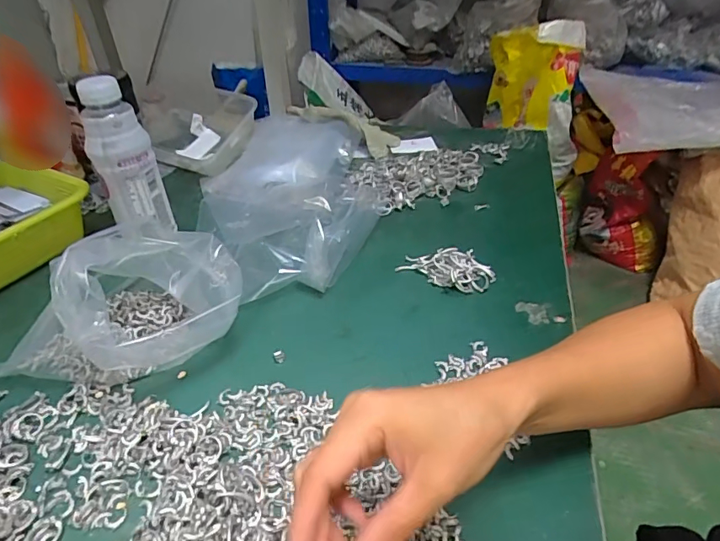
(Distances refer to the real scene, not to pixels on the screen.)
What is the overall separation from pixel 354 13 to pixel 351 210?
1587 millimetres

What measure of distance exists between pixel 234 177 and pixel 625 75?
4.898ft

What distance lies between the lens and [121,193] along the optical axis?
1.764 feet

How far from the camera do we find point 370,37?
179.0cm

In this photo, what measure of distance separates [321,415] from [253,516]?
92 mm

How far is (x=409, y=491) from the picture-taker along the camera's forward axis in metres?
0.222

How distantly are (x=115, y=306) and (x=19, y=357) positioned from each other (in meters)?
0.095

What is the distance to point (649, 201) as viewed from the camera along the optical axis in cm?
166.2

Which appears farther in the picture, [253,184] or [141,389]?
[253,184]

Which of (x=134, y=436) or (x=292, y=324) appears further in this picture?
(x=292, y=324)

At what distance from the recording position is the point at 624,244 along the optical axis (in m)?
1.661

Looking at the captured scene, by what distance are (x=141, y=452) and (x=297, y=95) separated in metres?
1.816

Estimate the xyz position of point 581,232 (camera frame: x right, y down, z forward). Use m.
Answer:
(0.784, -0.135, 1.729)

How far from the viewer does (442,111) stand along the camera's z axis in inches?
63.57

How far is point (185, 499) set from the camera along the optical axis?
317mm

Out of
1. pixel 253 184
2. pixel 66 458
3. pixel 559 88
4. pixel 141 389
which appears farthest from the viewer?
pixel 559 88

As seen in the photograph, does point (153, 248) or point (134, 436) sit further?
point (153, 248)

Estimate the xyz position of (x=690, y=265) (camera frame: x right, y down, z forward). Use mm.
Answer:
(978, -13, 1453)

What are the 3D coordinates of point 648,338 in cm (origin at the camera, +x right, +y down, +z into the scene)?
(19.6, 4.6, 33.3)

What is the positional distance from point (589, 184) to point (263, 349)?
5.176 ft

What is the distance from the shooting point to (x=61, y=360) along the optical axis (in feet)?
1.443

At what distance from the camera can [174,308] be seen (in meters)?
0.480

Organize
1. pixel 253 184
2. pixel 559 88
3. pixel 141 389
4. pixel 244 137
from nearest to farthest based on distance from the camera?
pixel 141 389 < pixel 253 184 < pixel 244 137 < pixel 559 88
